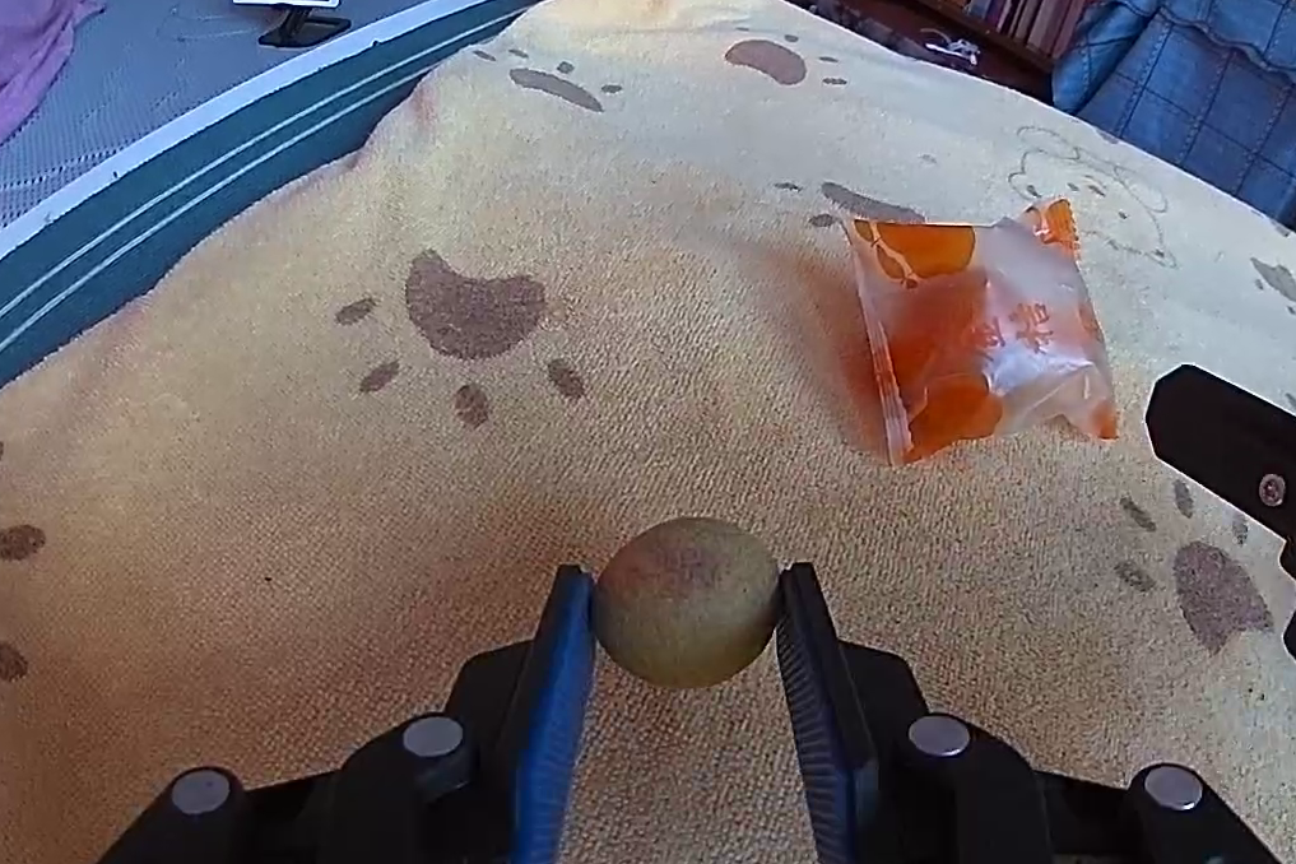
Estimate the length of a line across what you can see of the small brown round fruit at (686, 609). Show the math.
True span ≈ 2.7 cm
Opposite edges: (686, 516), (686, 690)
Span in pixels = 690 - 516 = 174 px
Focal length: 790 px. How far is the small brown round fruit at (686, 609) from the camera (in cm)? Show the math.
Distance from the camera = focal length · true span / span in pixels = 790 · 2.7 / 174 = 12.3 cm
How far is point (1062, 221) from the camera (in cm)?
23.1
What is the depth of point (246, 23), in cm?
122.9
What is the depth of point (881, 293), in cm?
21.0
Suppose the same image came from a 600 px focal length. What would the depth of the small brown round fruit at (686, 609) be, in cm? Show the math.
Distance from the camera = focal length · true span / span in pixels = 600 · 2.7 / 174 = 9.3 cm
